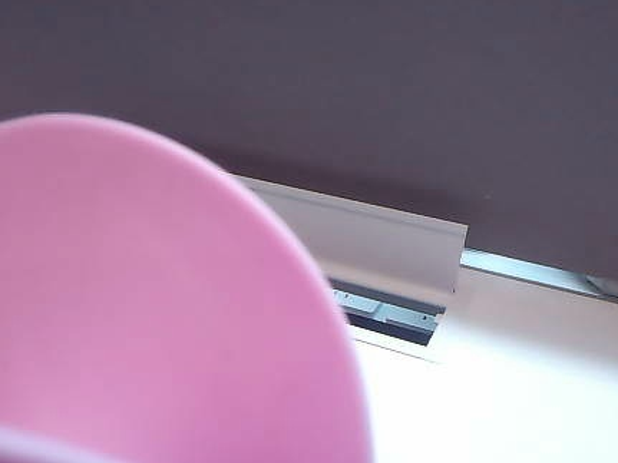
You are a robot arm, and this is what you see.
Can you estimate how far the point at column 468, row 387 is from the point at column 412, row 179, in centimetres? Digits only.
19.8

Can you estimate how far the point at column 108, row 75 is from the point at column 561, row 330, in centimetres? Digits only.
45.6

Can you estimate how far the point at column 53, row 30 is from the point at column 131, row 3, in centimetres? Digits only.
9.6

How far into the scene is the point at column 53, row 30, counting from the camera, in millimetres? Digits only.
628

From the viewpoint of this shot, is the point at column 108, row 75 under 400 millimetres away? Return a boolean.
false

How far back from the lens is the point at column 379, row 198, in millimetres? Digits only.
558

